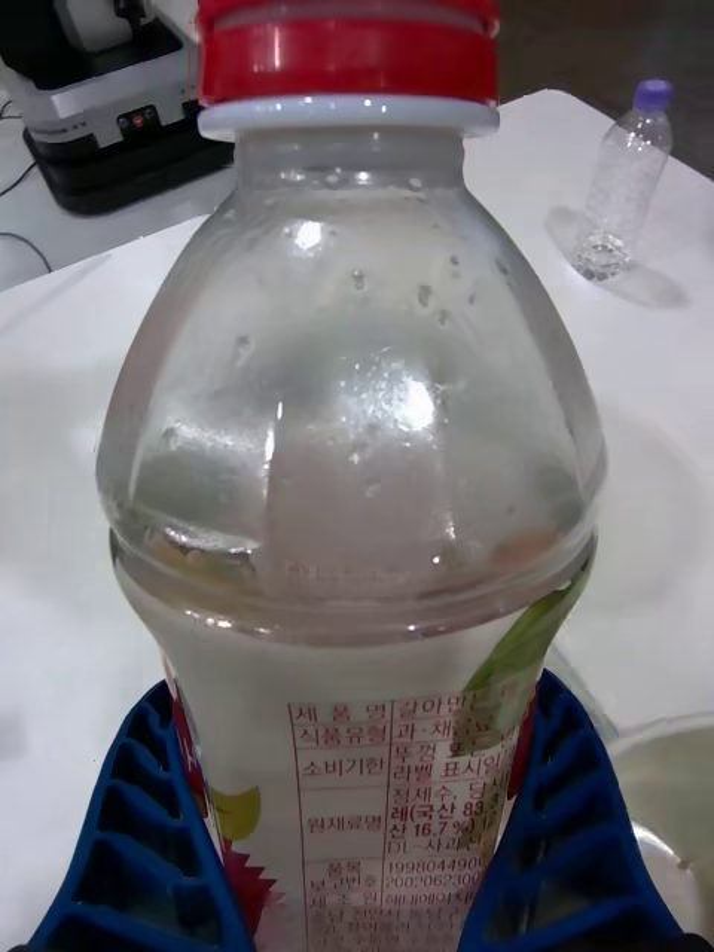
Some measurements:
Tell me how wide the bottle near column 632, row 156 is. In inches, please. Approximately 2.4 inches
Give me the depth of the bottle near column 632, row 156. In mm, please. Approximately 581 millimeters
